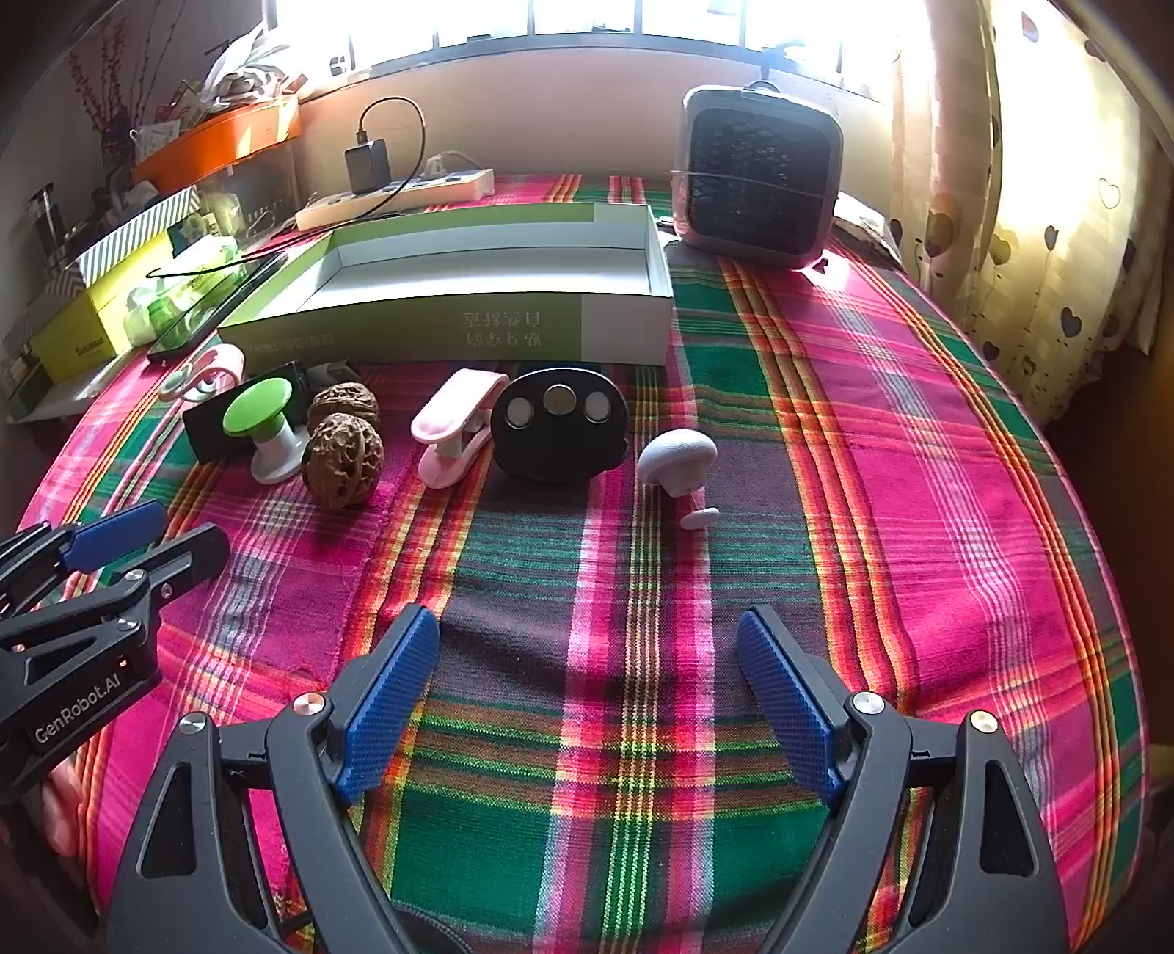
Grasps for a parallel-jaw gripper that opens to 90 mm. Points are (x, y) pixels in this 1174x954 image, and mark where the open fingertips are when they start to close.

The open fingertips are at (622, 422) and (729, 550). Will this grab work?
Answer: No

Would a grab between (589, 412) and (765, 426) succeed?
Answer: No

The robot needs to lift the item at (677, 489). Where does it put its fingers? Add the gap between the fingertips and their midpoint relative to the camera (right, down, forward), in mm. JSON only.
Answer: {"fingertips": [[567, 472], [769, 487]], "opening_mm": 69, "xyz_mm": [29, -4, 148]}

